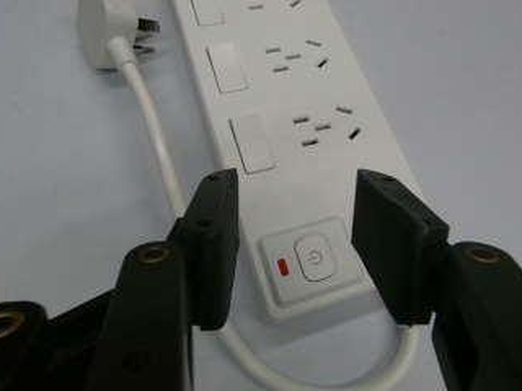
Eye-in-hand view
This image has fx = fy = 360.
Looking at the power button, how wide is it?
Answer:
Roughly 14 mm
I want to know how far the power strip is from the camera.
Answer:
Roughly 171 mm
